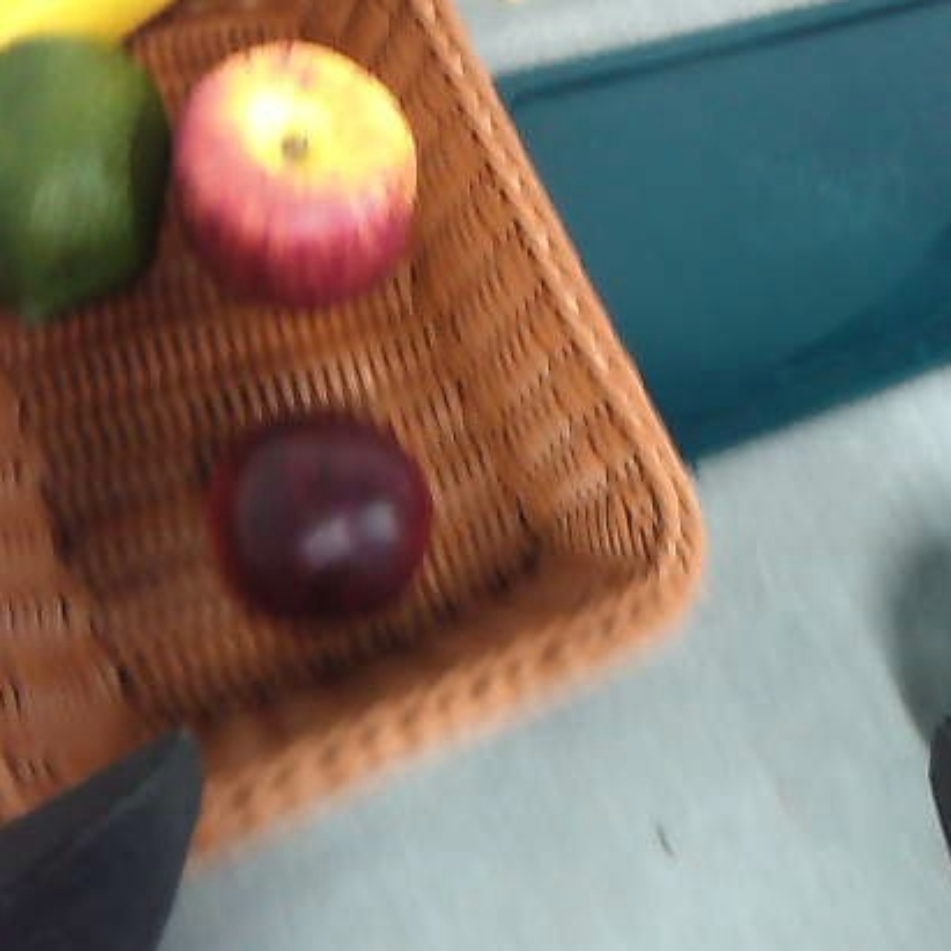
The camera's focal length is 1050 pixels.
Input: If the dark maroon plum rolls and bumps the green fruit at pixel 56,172, does the green fruit at pixel 56,172 get pushed left or right as the camera sees it? Answer in JSON.
Output: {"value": "left"}
Input: Which side of the dark maroon plum would you tap to send it toward the middle of the picture, right or left? Answer in JSON.
Output: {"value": "left"}
Input: Rotating the image by a full turn, which half holds the red-yellow apple, right or left? Answer in JSON.
Output: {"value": "left"}
Input: If a crop mistakenly cut the red-yellow apple out of the photo, which half was removed, left or right? Answer in JSON.
Output: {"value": "left"}
Input: Turning the image 90 degrees clockwise, in which half would the dark flat tray at pixel 820,188 land, bottom or top? Answer in JSON.
Output: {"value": "bottom"}
Input: Cropping in from just one edge, from which edge, top or bottom, would the dark maroon plum survive longer than the red-yellow apple? Answer in JSON.
Output: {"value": "top"}
